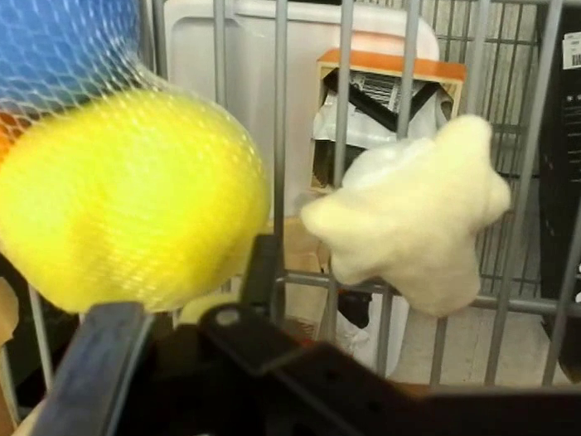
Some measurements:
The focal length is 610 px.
1. How much farther from the viewer is the spot at 44,307 than the cream star toy at 421,219? Tell me briefly.
That's about 9.3 centimetres.
2. From the viewpoint of this shot, is the yellow toy egg at 131,199 under 8 centimetres away? (yes/no)
no
3. What's the range from the camera to the spot at 577,16? Tell me briefly.
61.3 centimetres, roughly.
4. The spot at 506,7: less than 200 centimetres from camera? (yes/no)
yes
5. Would you say the spot at 80,369 sits under 4 centimetres away from the camera? (yes/no)
no
6. Can you tell how far the spot at 336,214 is from the camera? Tell me briefly.
Estimated at 17.5 centimetres.
7. How far off is the spot at 79,75 from whoever took this picture? Tell me briefly.
Somewhere near 16.0 centimetres.
